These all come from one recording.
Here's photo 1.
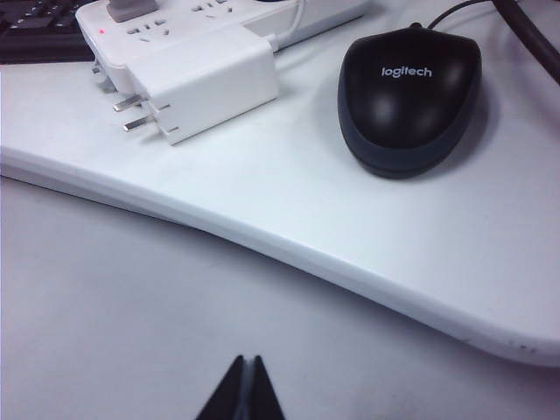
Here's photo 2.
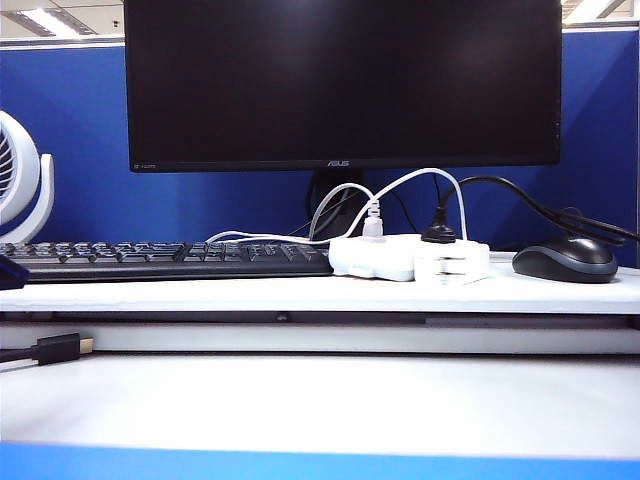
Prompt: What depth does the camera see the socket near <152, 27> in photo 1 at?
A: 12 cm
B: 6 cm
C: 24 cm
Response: C

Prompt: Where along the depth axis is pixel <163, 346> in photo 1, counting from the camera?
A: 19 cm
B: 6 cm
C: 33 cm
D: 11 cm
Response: A

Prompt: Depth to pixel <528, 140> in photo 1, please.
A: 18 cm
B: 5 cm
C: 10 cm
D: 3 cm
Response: A

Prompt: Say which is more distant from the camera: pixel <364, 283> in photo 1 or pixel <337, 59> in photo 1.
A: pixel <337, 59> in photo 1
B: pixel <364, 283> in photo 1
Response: A

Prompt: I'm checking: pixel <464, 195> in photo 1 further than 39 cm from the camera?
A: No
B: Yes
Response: A

